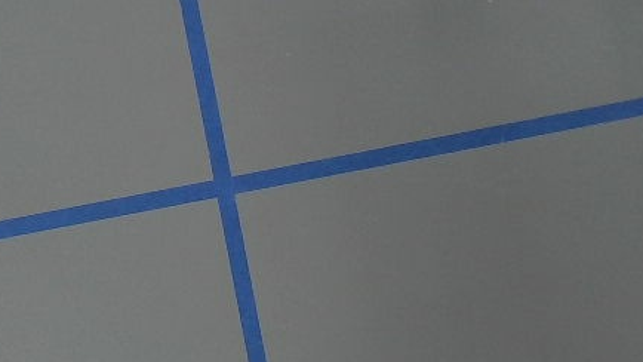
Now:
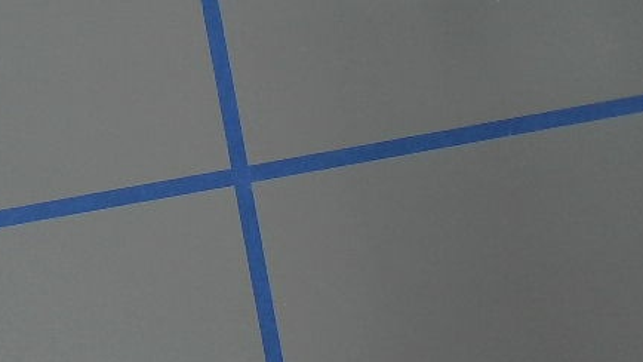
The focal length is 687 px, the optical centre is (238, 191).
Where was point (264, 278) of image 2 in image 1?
[249, 293]
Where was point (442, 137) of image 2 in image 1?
[432, 144]
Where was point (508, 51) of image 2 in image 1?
[501, 54]
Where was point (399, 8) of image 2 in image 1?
[387, 10]
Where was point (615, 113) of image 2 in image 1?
[611, 118]
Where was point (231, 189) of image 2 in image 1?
[214, 201]
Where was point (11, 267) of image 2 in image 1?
out of view
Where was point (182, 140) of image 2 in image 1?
[163, 150]
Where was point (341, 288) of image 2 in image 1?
[329, 302]
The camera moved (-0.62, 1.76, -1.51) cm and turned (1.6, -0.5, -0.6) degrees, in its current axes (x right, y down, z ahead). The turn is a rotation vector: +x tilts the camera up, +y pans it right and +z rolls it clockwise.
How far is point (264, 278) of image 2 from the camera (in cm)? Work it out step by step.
Match in image 1: (249, 293)
Lens distortion: small
Without the rotation = (249, 293) rotated by (-1.6, 0.5, 0.6) degrees = (254, 313)
Disparity in y = 313 - 278 = 35 px
Pixels from centre = 313 - 191 = 122 px
Depth = (focal length × move down - pixels from centre × move ahead) / disparity = (687 × 1.76 - 122 × (-1.51)) / 35 = (1209.12 - (-184.22)) / 35 = 1393.34 / 35 = 39.8 cm
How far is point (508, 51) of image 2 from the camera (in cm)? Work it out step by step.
Match in image 1: (501, 54)
Lens distortion: small
Without the rotation = (501, 54) rotated by (-1.6, 0.5, 0.6) degrees = (508, 76)
Disparity in y = 76 - 51 = 25 px
Pixels from centre = 76 - 191 = -115 px
Depth = (focal length × move down - pixels from centre × move ahead) / disparity = (687 × 1.76 - (-115) × (-1.51)) / 25 = (1209.12 - 173.65) / 25 = 1035.47 / 25 = 41.4 cm
